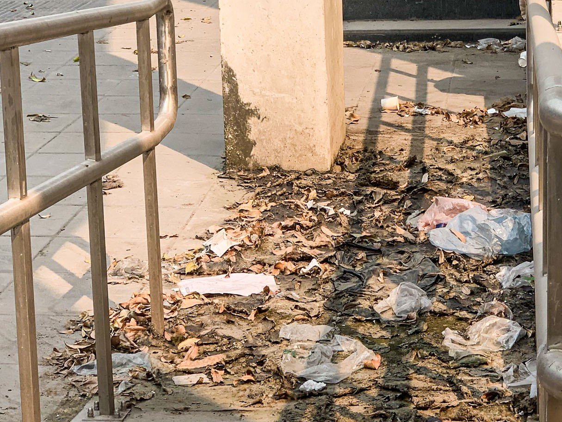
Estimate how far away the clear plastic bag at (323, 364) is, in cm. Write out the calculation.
Edges: (281, 370), (374, 351)
Physical span ≈ 34.1 cm
Span in the image = √((374 - 281)² + (370 - 351)²) = 95 px
Focal length ≈ 2080 px
Depth = focal length · physical span / span in the image = 2080 · 34.1 / 95 = 746.6 cm
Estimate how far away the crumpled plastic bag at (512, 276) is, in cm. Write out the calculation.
Edges: (495, 278), (534, 269)
Physical span ≈ 17.2 cm
Span in the image = √((534 - 495)² + (278 - 269)²) = 40 px
Depth = focal length · physical span / span in the image = 2080 · 17.2 / 40 = 894.4 cm
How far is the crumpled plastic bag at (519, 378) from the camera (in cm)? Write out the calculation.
Edges: (531, 358), (530, 397)
Physical span ≈ 13.7 cm
Span in the image = √((531 - 530)² + (397 - 358)²) = 39 px
Depth = focal length · physical span / span in the image = 2080 · 13.7 / 39 = 730.7 cm
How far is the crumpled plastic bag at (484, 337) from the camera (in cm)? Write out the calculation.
Edges: (443, 345), (525, 330)
Physical span ≈ 32.2 cm
Span in the image = √((525 - 443)² + (345 - 330)²) = 83 px
Depth = focal length · physical span / span in the image = 2080 · 32.2 / 83 = 806.9 cm
